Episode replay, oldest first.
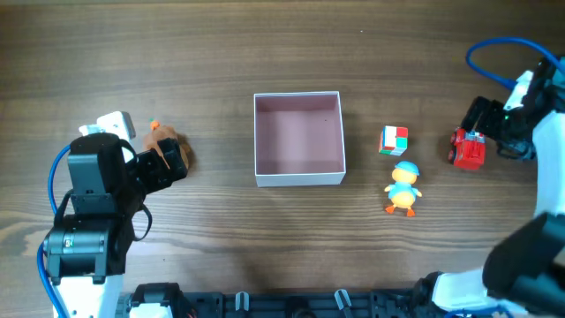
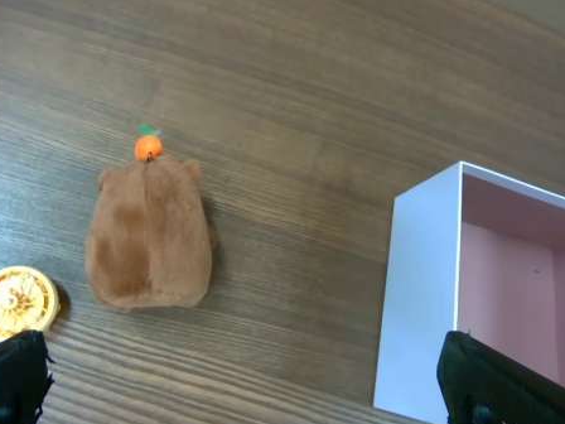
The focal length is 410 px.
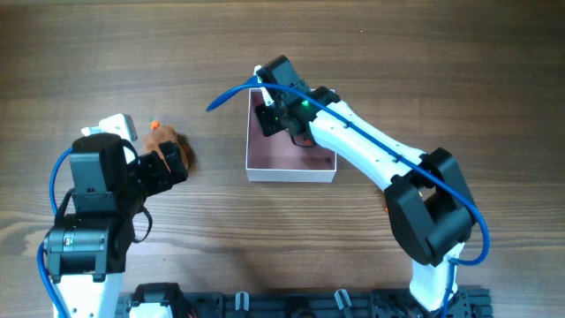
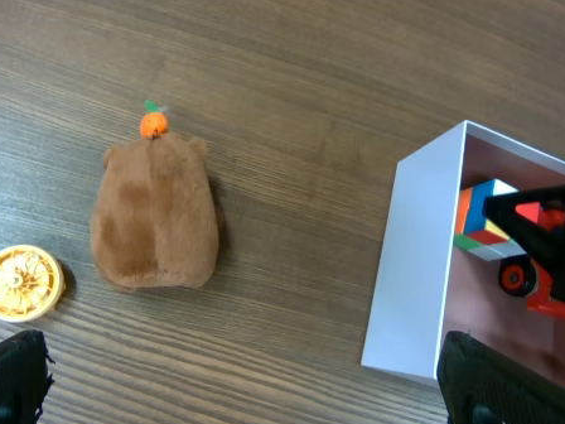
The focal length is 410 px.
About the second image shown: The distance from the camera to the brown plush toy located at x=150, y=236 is 25.3 cm.
